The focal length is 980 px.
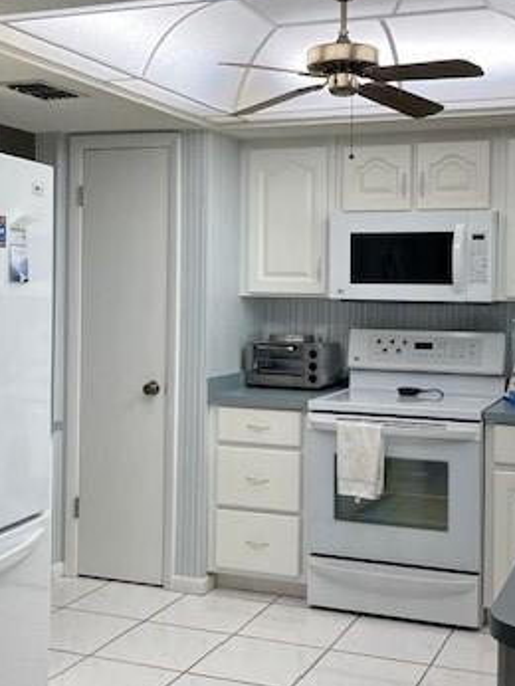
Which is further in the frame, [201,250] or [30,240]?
[201,250]

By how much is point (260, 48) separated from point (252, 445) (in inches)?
71.2

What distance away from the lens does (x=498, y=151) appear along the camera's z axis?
4340 millimetres

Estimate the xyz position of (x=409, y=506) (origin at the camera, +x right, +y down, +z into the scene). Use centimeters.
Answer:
(65, 70, 422)

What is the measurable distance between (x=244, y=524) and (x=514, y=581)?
2911 mm

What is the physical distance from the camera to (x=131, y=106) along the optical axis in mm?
3940

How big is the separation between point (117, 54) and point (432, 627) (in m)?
2.63

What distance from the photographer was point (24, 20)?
3.06m

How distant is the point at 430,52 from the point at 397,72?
87 centimetres

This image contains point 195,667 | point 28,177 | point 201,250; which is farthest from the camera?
point 201,250

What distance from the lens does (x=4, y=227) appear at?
9.42 ft

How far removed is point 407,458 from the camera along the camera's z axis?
420cm

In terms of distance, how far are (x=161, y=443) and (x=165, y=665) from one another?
1.16m

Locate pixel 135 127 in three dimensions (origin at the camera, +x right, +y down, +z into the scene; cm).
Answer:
(-56, -99, 449)

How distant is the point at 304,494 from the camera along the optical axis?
14.6 feet

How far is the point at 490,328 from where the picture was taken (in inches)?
184

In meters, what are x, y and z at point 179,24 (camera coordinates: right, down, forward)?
(-0.28, -1.12, 3.43)

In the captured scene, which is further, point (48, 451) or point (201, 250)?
point (201, 250)

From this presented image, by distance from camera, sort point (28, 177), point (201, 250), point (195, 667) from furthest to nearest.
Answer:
point (201, 250), point (195, 667), point (28, 177)

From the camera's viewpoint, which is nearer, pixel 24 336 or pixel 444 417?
pixel 24 336

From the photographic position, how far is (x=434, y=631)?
412 cm

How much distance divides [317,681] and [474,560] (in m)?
0.89

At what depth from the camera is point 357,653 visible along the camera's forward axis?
3885 mm
